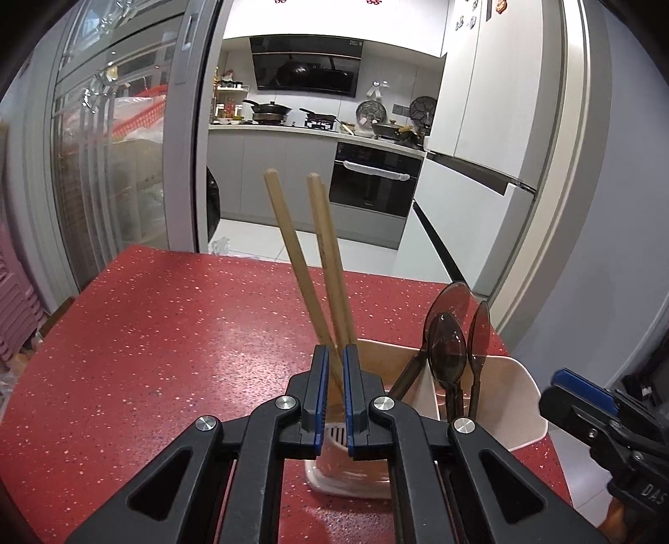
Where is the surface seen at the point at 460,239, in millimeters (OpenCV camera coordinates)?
(343, -128, 654)

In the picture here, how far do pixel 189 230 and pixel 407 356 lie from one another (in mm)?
458

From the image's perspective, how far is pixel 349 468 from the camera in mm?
121

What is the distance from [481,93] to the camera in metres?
0.527

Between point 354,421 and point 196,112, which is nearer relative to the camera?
point 354,421

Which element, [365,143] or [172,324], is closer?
[172,324]

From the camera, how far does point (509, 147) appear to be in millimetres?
415

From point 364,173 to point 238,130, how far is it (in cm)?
99.5

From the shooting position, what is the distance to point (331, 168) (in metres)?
1.667

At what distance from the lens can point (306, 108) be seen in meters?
1.812

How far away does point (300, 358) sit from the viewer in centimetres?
29.9

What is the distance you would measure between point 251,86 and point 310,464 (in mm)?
2546

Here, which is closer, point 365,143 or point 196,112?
point 196,112

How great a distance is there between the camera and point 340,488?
0.158 meters

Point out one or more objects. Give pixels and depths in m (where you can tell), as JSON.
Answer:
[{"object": "red speckled table", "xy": [167, 334], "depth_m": 0.280}, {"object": "beige two-compartment utensil holder", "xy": [514, 397], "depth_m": 0.155}, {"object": "glass sliding door", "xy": [104, 167]}]

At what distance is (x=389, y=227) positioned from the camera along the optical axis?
1871 mm

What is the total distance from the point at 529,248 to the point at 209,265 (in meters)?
0.575

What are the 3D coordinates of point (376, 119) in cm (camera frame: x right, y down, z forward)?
(32.3, -138.6, 181.1)
